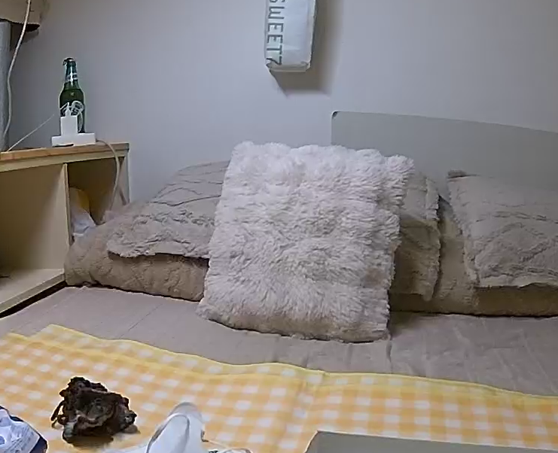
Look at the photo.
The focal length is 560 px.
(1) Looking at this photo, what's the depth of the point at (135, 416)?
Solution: 0.62m.
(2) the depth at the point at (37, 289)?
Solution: 1.08m.
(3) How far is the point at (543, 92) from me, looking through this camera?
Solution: 1.35m.
